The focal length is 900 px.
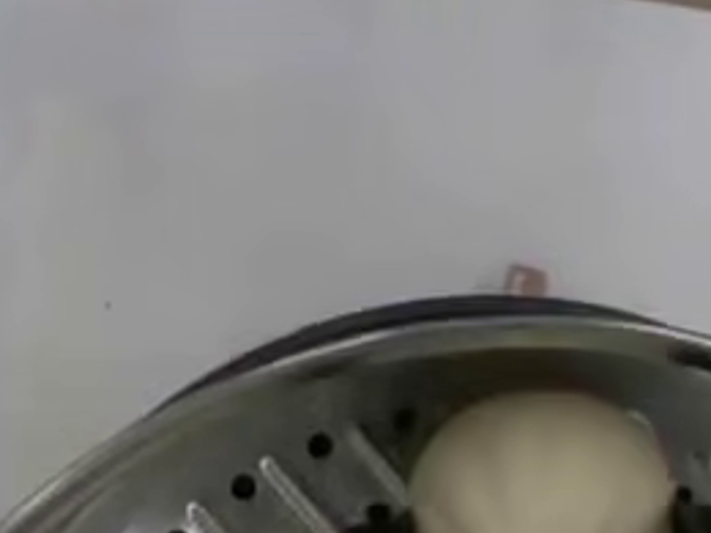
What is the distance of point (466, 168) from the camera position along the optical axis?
39.3cm

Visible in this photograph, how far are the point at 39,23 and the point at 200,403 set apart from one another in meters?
0.264

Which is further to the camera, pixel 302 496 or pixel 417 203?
pixel 417 203

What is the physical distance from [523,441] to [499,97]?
0.683ft

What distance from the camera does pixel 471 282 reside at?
39.5cm

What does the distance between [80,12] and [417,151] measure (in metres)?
0.146

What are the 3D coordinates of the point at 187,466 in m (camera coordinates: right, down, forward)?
(-0.043, 0.052, 0.241)

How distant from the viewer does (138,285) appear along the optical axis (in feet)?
1.297

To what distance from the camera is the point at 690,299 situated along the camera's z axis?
387mm

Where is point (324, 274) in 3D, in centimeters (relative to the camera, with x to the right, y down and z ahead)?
(-1.2, 0.4, 39.5)

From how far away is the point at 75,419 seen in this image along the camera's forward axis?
39.7 centimetres

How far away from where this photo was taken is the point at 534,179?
1.289 feet

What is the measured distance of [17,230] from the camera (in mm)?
395

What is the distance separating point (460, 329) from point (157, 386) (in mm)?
221

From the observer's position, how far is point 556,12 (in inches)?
15.41

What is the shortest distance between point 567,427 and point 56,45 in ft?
0.902

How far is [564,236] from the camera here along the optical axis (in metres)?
0.392

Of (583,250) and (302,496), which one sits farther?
(583,250)

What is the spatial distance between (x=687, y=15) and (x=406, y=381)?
241 millimetres

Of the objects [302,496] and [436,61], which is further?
[436,61]

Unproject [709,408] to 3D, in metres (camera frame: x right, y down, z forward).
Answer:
(0.099, 0.040, 0.239)
